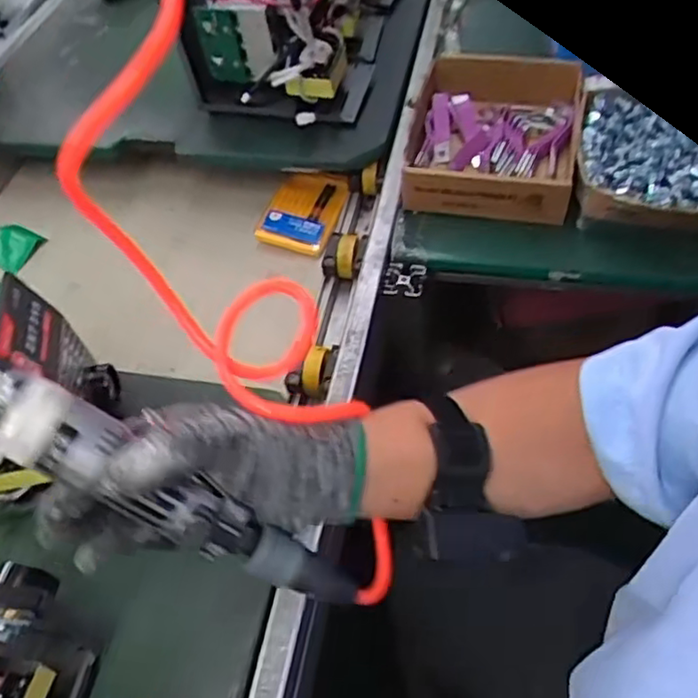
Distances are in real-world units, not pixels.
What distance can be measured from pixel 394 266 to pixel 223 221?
0.25m

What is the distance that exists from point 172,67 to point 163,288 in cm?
45.2

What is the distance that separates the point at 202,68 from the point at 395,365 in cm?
44.8

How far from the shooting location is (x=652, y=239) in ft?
2.08

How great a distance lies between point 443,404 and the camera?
43.0 centimetres

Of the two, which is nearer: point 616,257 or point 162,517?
point 162,517

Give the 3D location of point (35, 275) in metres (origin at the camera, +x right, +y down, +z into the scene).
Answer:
(-0.401, -0.094, 0.846)

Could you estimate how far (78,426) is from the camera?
1.095 feet

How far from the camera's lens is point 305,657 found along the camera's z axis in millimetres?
472

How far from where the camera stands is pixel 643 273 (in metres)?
0.65

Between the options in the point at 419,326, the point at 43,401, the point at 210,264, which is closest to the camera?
the point at 43,401

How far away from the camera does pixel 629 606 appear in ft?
1.46

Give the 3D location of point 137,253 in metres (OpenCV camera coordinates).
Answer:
(-0.123, -0.055, 0.384)

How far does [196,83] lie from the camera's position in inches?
30.45

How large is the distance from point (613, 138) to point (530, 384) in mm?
382

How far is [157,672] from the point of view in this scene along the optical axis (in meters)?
0.45

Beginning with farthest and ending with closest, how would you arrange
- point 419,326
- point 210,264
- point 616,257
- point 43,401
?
1. point 419,326
2. point 210,264
3. point 616,257
4. point 43,401

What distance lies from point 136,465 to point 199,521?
0.05 meters

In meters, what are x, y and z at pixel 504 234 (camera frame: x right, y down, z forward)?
(0.164, -0.120, 0.695)

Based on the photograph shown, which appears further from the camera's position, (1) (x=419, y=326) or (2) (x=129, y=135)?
(1) (x=419, y=326)

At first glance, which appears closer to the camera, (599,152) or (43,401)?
(43,401)

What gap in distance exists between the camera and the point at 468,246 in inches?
27.07

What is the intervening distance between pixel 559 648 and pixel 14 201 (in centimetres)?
81.2
